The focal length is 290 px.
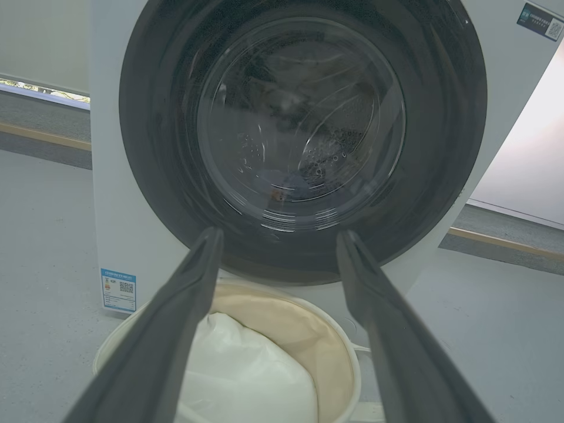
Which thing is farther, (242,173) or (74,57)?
(74,57)

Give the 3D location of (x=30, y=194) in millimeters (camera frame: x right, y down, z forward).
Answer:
(-872, -58, 981)

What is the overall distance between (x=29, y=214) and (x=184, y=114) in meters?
0.83

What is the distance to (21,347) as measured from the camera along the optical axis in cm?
56.0

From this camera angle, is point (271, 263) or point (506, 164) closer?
point (271, 263)

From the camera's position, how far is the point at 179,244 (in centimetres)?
53.5

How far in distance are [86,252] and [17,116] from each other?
0.88 metres

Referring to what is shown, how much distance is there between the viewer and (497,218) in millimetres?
1491

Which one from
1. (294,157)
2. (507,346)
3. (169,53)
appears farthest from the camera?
(507,346)

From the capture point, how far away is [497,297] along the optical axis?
3.532 ft

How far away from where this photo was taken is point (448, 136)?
1.289ft

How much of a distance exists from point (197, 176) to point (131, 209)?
0.472ft

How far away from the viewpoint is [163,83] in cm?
37.7

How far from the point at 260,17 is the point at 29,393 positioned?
72.2 cm

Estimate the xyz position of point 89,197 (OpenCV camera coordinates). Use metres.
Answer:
(-0.703, -0.050, 1.045)

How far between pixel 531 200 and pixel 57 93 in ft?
8.32

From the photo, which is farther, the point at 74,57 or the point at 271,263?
the point at 74,57

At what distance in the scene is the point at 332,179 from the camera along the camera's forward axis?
499 millimetres

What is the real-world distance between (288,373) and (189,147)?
437 millimetres

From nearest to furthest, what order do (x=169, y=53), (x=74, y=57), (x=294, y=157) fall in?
(x=169, y=53) < (x=294, y=157) < (x=74, y=57)

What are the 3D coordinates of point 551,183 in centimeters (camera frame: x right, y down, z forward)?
(147.5, -15.1, 150.4)

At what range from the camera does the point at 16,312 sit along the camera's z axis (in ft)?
2.03

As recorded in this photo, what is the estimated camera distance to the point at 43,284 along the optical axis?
27.44 inches
